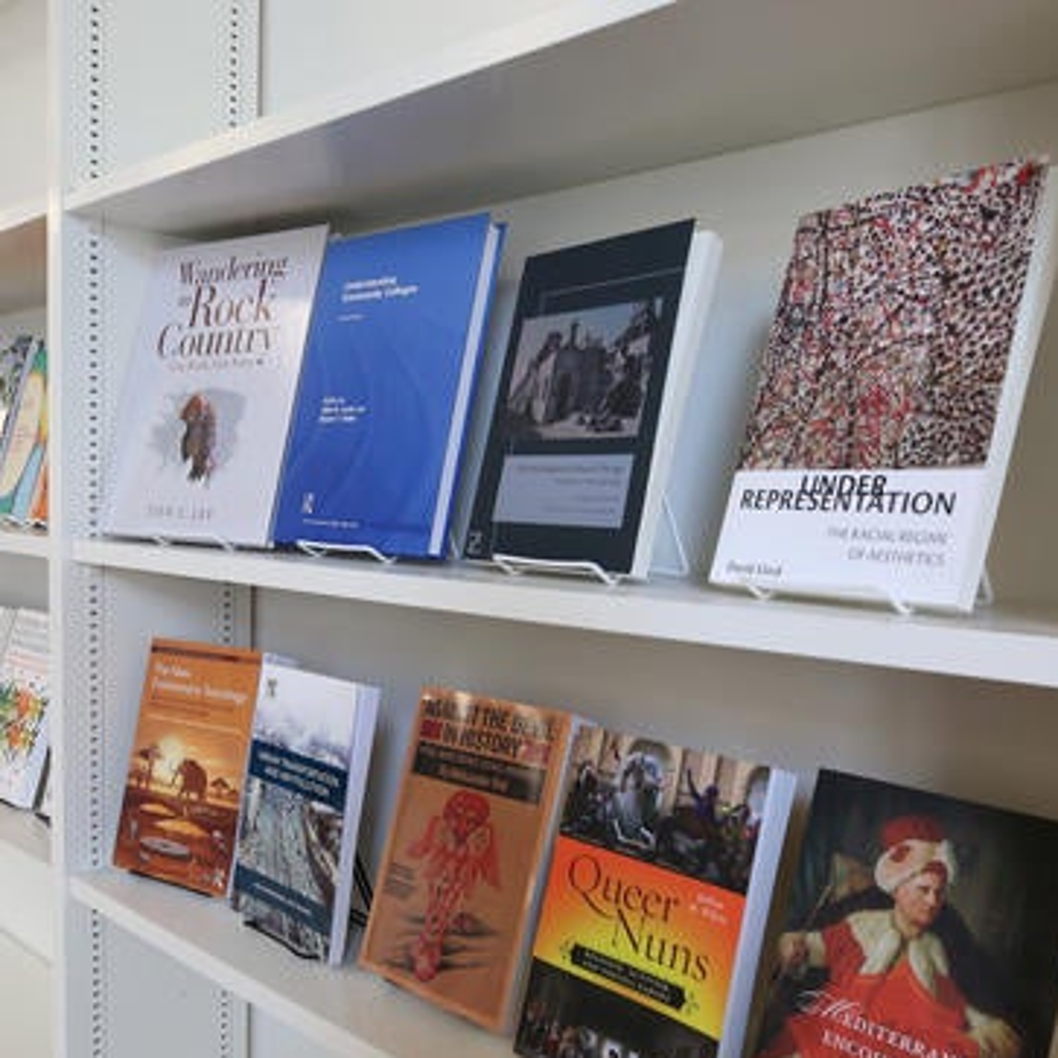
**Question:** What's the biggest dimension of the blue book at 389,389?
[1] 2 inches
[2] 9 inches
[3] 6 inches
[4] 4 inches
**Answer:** 2

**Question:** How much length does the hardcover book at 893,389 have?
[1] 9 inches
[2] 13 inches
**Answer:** 1

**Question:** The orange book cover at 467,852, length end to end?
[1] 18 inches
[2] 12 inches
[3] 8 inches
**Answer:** 3

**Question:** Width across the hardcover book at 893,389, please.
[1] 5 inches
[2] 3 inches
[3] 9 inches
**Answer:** 1

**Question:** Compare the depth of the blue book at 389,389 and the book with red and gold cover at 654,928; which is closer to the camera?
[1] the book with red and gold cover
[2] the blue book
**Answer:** 1

